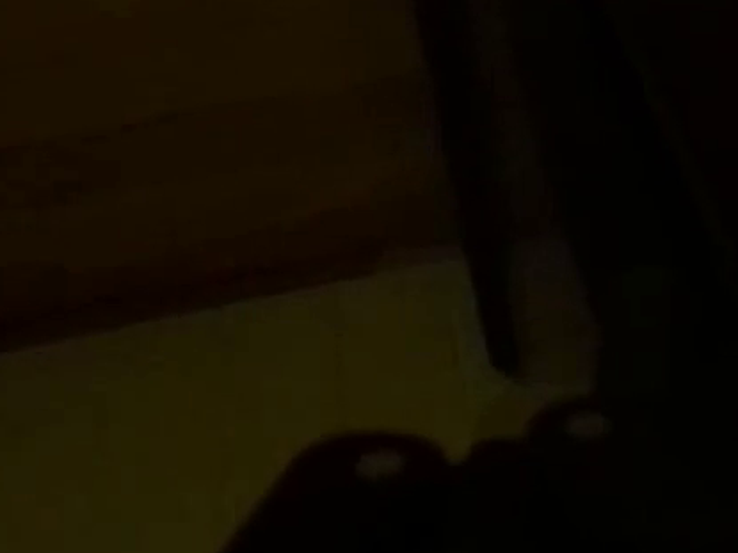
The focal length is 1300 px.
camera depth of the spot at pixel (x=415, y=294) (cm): 105.5
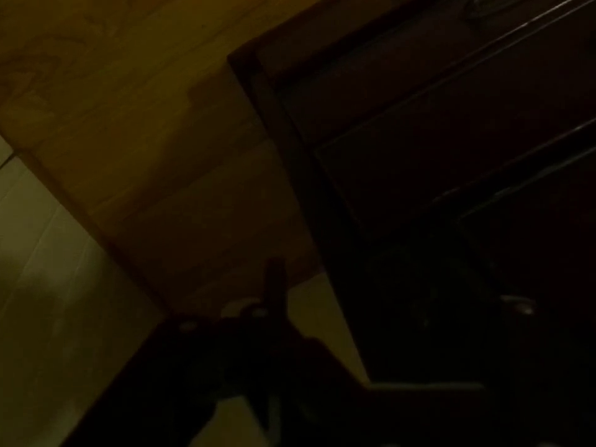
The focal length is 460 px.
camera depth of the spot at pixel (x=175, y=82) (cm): 80.5
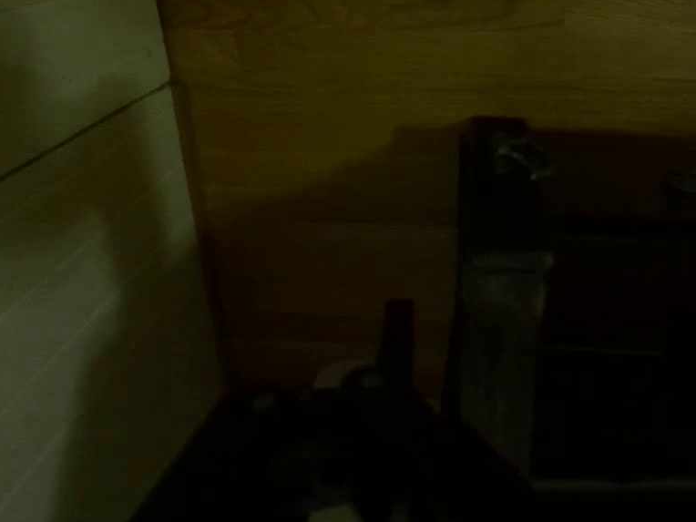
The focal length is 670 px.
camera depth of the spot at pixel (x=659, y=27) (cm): 80.7
